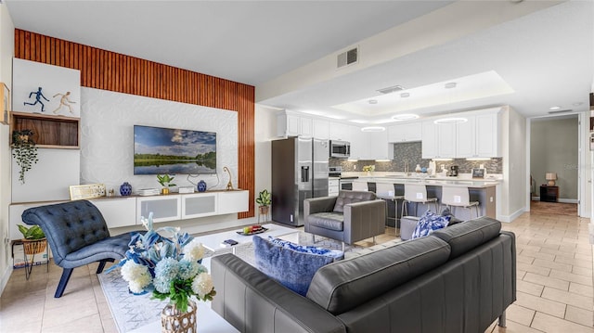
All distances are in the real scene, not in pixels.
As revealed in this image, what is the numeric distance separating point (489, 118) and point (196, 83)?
6062 mm

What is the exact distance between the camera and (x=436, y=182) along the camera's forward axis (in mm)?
5230

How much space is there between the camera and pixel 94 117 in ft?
13.8

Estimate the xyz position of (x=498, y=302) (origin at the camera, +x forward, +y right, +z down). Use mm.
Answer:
(2018, 1416, 957)

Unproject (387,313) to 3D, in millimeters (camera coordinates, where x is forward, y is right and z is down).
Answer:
(1189, 374, 610)

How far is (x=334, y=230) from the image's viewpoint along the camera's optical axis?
4035mm

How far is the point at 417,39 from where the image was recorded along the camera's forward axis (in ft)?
10.6

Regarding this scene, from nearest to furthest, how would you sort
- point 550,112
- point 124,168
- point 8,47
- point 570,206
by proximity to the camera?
point 8,47
point 124,168
point 550,112
point 570,206

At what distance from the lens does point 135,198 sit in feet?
13.6

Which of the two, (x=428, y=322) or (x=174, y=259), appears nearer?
(x=174, y=259)

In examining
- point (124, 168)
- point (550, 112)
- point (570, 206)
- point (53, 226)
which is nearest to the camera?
point (53, 226)

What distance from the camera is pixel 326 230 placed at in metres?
4.17

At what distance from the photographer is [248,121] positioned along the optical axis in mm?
5953

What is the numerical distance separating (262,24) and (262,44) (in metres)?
0.54

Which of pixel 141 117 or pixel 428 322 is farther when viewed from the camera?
pixel 141 117

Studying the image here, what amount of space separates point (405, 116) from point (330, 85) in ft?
6.69

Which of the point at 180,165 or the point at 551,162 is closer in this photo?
the point at 180,165

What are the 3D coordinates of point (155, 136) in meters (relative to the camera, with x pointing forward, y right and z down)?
(4.69, -2.31, -0.48)

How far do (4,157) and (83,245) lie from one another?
4.54 feet

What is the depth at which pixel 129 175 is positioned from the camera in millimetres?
4496

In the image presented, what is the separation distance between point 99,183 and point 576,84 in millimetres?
7373

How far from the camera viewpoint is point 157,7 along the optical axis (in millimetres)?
3119

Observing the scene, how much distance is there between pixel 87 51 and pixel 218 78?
2.04 meters
